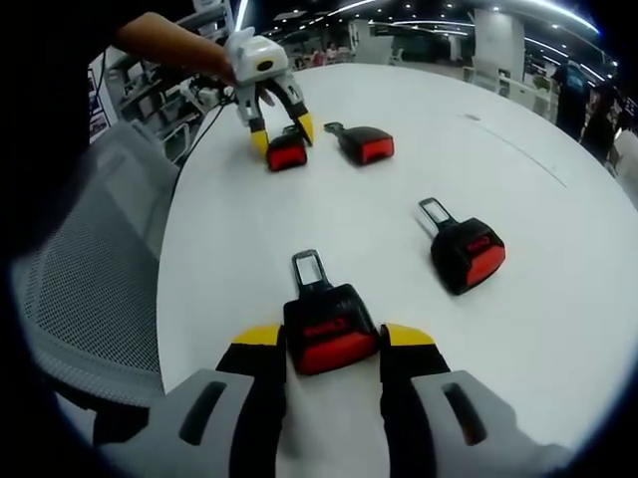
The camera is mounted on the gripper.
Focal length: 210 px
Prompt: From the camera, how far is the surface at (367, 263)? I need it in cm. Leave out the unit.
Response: 15.4

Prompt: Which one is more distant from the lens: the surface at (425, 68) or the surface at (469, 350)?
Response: surface at (425, 68)

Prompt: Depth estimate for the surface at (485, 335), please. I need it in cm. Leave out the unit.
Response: 9.9

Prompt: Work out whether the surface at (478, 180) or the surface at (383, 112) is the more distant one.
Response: surface at (383, 112)

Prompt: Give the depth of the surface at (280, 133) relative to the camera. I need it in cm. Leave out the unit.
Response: 36.0

